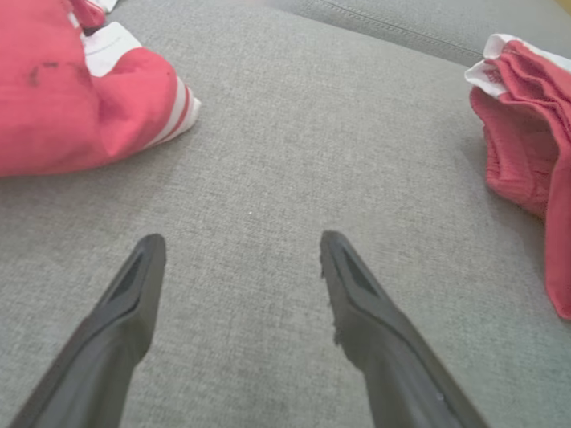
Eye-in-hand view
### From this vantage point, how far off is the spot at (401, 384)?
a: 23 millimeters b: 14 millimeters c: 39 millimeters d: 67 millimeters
d

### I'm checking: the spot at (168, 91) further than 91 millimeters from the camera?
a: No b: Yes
b

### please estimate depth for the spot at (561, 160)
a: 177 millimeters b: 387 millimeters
a

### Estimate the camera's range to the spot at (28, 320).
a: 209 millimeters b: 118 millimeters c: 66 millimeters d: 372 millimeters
b

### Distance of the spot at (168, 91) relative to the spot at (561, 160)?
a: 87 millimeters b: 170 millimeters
b

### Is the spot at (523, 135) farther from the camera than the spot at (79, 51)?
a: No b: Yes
b

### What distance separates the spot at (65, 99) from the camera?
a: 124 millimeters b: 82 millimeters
a

